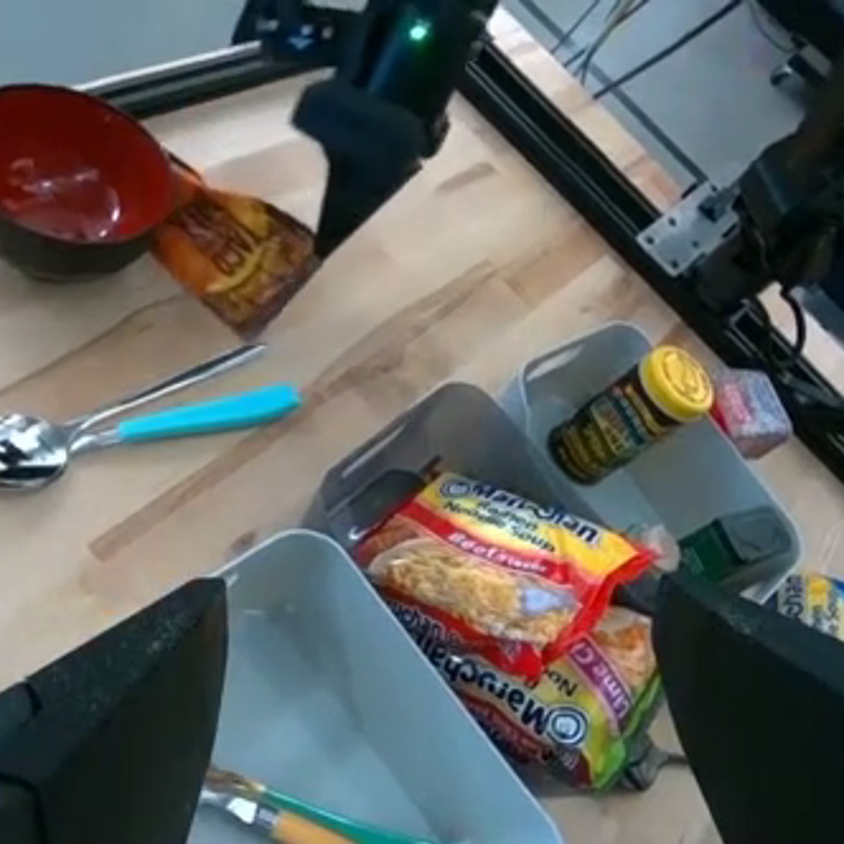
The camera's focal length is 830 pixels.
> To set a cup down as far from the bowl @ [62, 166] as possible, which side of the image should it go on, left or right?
Right.
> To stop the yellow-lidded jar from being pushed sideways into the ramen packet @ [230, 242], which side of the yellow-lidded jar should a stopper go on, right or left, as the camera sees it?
Left.
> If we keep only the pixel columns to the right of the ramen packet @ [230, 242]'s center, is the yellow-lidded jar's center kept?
Yes.
